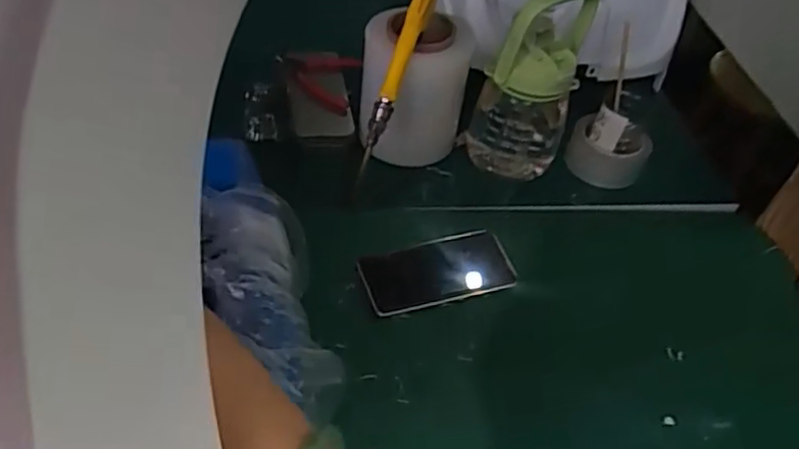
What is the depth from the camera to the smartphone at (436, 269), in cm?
75.7
